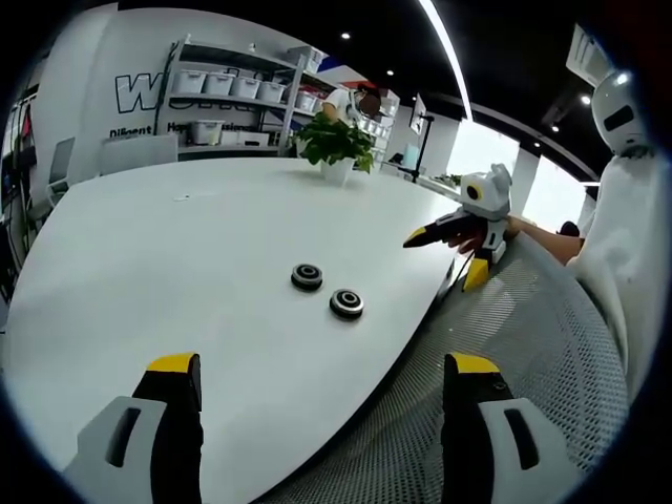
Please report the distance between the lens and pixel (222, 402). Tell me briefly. 141 millimetres, roughly.
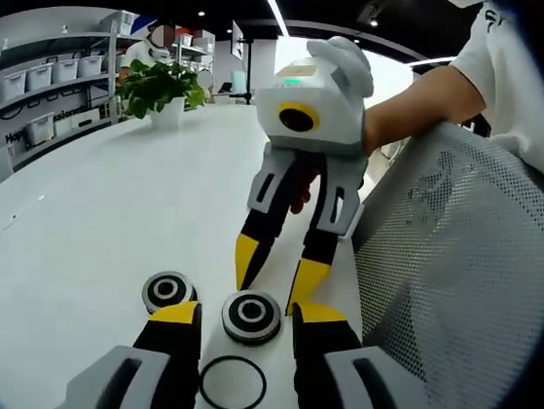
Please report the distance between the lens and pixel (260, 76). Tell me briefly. 4928 millimetres, roughly.
